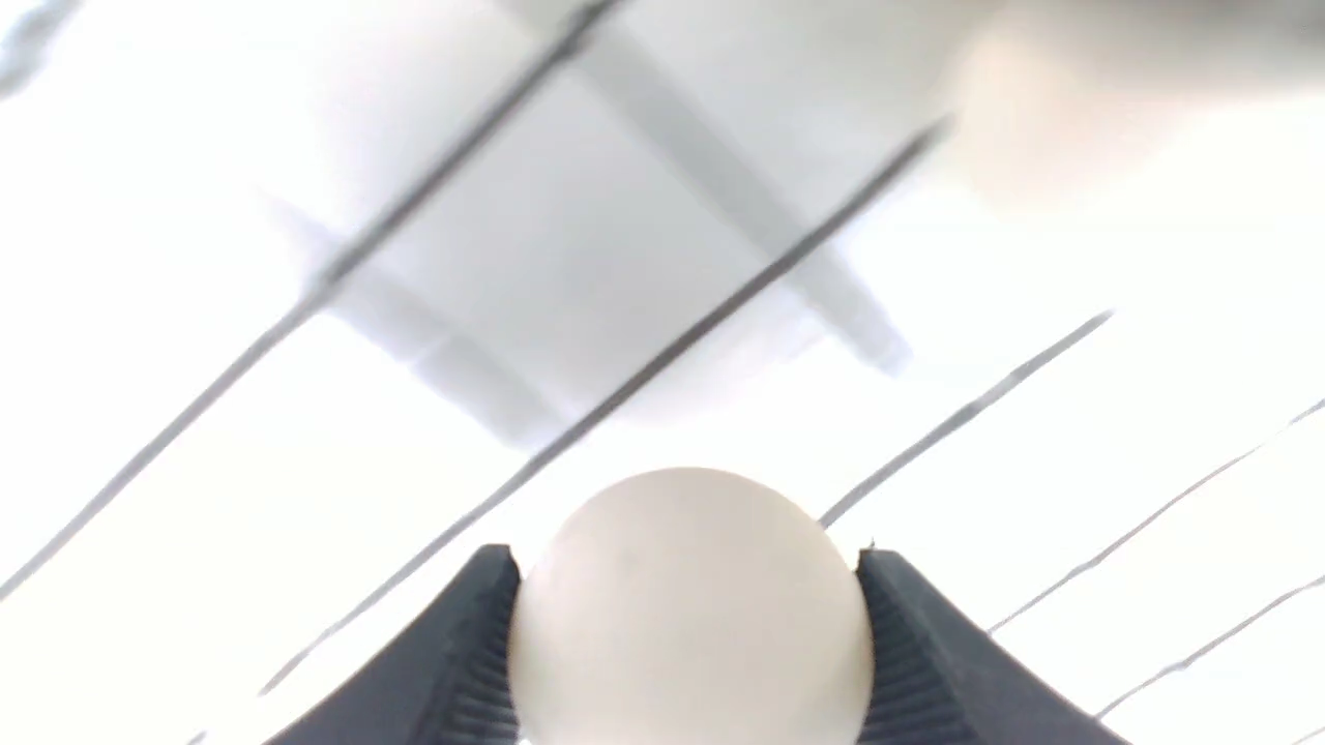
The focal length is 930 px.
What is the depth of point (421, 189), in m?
0.118
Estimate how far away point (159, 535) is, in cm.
13.8
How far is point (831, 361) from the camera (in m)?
0.138
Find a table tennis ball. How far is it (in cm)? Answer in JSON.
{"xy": [692, 643], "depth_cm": 9.0}
